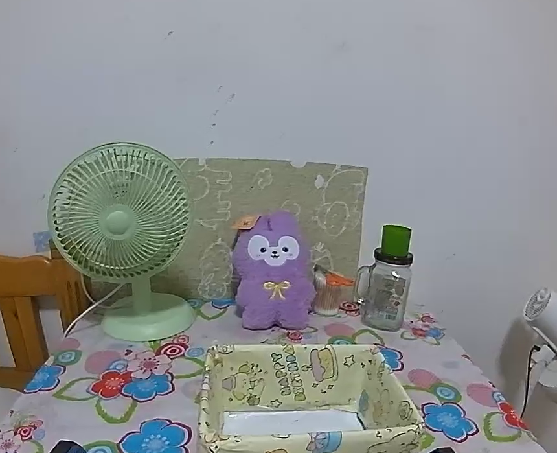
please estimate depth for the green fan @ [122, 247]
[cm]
approximately 53.9 centimeters
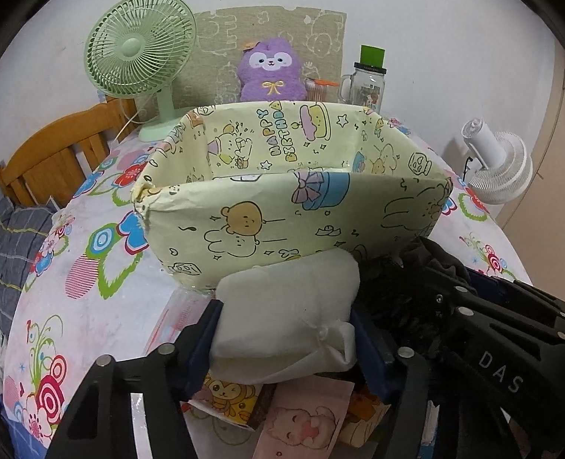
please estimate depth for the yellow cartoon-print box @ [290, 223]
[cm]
approximately 12.0 centimeters
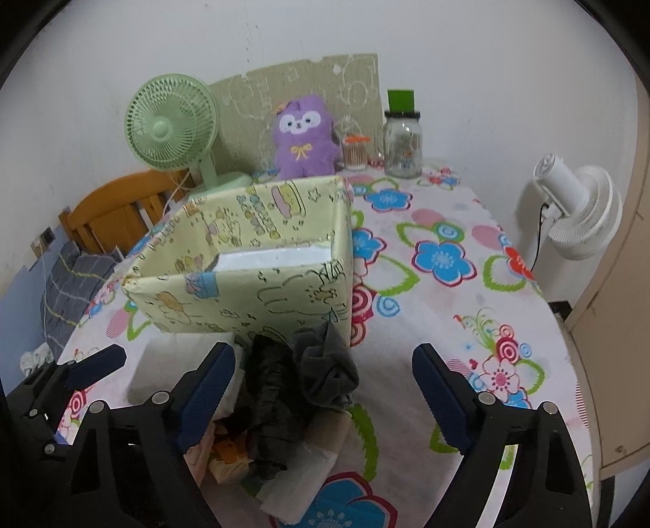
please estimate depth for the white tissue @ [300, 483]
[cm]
approximately 12.1 centimeters
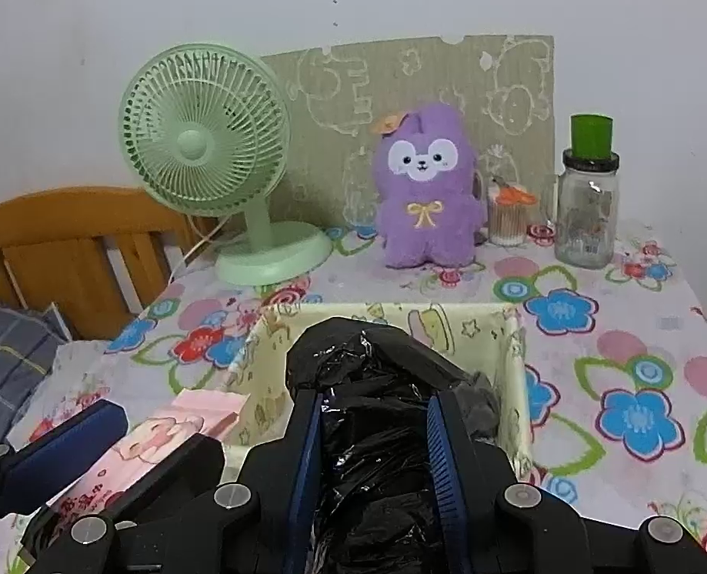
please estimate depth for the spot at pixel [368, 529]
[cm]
approximately 9.6 centimeters
